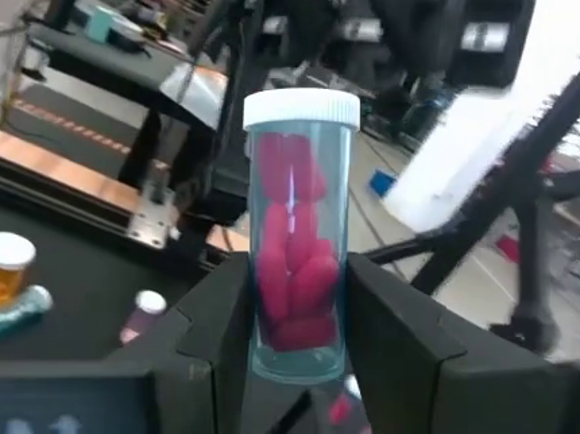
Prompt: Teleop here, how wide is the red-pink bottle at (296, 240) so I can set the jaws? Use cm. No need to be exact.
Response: about 2 cm

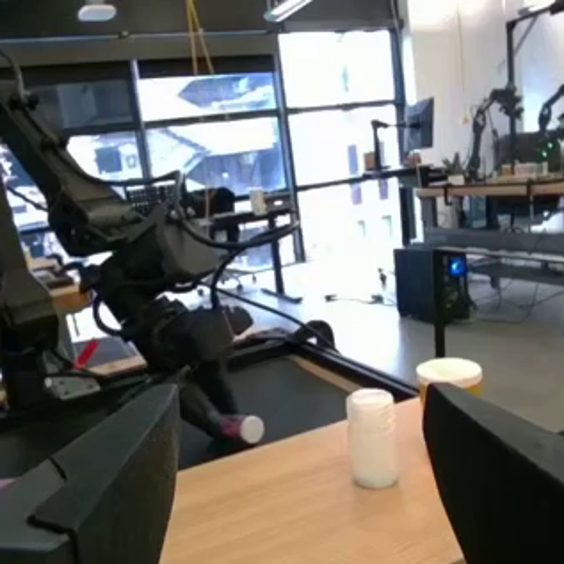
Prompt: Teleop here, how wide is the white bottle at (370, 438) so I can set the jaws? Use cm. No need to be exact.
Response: about 3 cm

